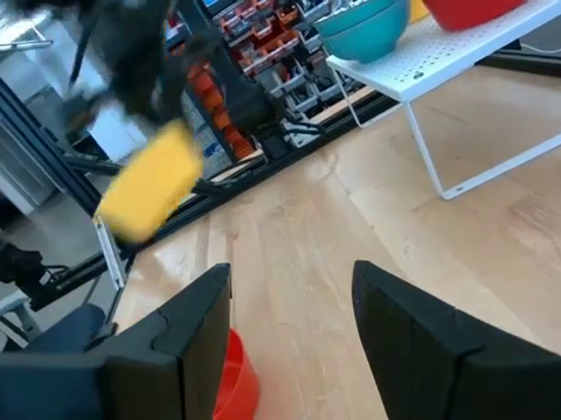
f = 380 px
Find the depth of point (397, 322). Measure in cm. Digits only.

7.9

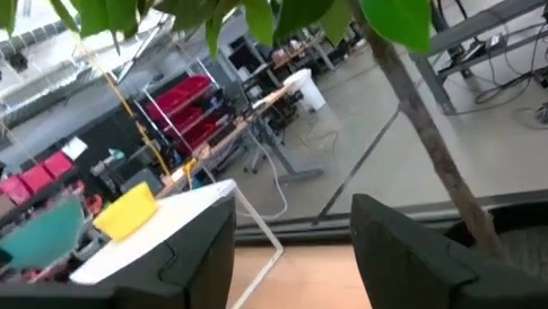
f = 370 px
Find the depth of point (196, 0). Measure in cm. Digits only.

15.8

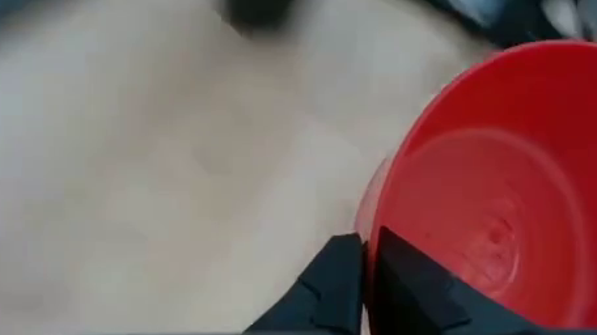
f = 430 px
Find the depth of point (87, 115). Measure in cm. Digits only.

31.4

